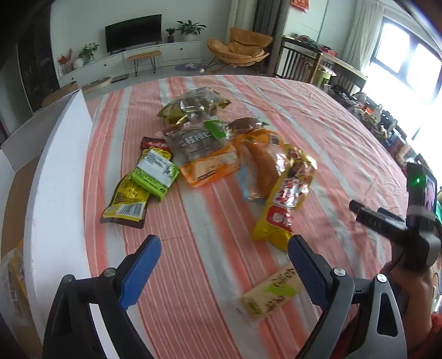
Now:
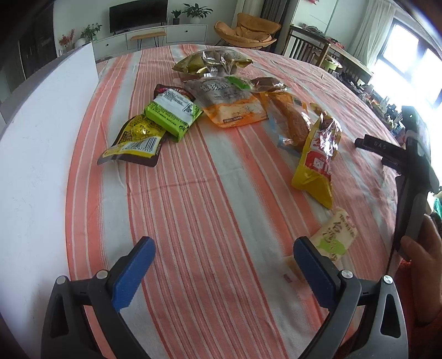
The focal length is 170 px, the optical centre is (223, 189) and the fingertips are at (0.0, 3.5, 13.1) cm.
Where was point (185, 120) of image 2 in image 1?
[165, 183]
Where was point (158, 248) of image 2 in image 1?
[149, 285]
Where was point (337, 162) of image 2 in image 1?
[308, 202]
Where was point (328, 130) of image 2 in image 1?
[296, 178]
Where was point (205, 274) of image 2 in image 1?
[182, 306]
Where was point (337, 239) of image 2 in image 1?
[287, 283]
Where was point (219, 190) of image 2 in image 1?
[192, 244]
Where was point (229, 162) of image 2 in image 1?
[201, 219]
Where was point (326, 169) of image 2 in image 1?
[285, 222]
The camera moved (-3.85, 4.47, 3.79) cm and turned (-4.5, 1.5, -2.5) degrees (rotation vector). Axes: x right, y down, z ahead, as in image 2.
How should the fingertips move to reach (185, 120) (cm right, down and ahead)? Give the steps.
Same point in image 1: (165, 183)
Lens distortion: too large to triangulate
Estimated depth ≈ 16.5 cm
Right of the camera ≈ -4.0 cm
Down from the camera ≈ -7.3 cm
Offset = (right, down, depth) − fingertips = (-4.0, -7.3, 16.5) − (0.0, 3.5, 13.1) = (-4.0, -10.8, 3.4) cm
Between the fingers? no
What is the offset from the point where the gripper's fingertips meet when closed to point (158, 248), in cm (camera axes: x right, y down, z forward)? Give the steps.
Same point in image 1: (149, 285)
Lens distortion: too large to triangulate
Estimated depth ≈ 11.4 cm
Right of the camera ≈ -4.8 cm
Down from the camera ≈ 4.3 cm
Offset = (right, down, depth) − fingertips = (-4.8, 4.3, 11.4) − (0.0, 3.5, 13.1) = (-4.8, 0.8, -1.7) cm
Between the fingers? maybe
